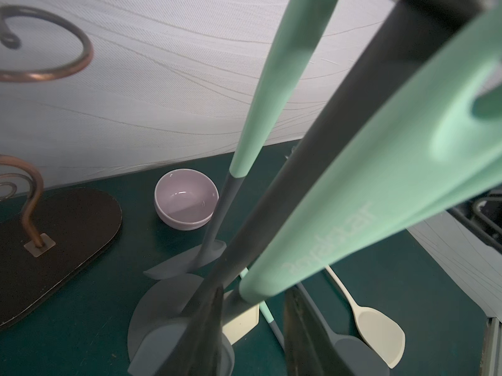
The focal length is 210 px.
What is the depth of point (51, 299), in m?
0.283
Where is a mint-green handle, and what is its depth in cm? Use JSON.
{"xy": [287, 52], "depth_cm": 8.6}
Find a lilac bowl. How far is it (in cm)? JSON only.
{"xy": [185, 199], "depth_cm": 42.0}
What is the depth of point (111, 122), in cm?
34.6
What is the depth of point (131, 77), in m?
0.313
